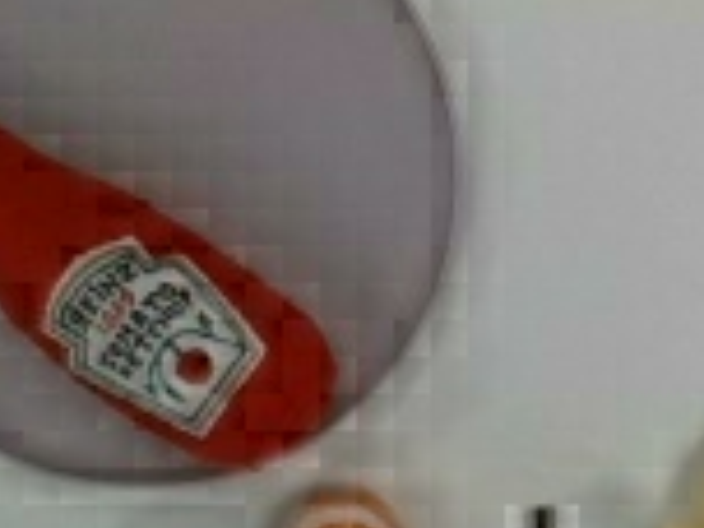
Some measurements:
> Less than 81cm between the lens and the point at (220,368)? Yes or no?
yes
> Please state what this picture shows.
The picture shows a red Heinz tomato ketchup bottle lying on a round grey surface, with parts of other objects visible along the edges.
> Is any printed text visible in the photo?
Yes, printed text is visible on a label.
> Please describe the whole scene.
A red ketchup bottle with a pale Heinz label lies across a round, greyish surface on the left side of the view. The surrounding area is plain and pale grey or white. Along the bottom there are a partly visible orange rounded object and a small black and white item, and a yellowish object appears at the lower right edge.
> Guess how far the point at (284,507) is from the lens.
around 57.3cm
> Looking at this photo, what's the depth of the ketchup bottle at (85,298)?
around 52.4cm
